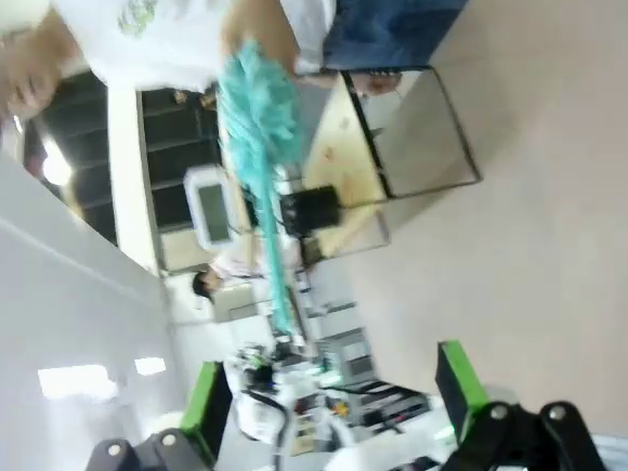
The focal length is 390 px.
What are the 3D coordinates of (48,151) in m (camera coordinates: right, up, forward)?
(-3.734, 1.189, 4.487)

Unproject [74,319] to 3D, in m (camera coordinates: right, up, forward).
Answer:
(-1.872, -0.654, 2.588)

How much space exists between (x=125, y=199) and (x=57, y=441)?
4.502 meters

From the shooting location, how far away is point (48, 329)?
2139 mm

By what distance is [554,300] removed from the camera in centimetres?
43.5

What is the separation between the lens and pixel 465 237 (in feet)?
2.012

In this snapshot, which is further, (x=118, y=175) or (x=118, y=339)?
(x=118, y=175)

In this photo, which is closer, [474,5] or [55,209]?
[474,5]

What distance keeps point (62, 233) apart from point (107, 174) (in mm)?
3107

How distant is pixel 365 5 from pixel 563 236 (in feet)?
1.707

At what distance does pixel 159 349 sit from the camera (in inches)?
194.29

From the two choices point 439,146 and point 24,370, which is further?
point 24,370

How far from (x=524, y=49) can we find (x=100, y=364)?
11.362ft

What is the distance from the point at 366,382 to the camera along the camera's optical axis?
2.453 meters

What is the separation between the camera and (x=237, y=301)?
6.299 metres

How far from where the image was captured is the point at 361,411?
2.399 metres

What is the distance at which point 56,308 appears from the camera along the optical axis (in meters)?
2.353

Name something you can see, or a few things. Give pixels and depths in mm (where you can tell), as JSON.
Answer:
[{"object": "shelf", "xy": [374, 156], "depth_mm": 511}, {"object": "duster", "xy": [260, 113]}]
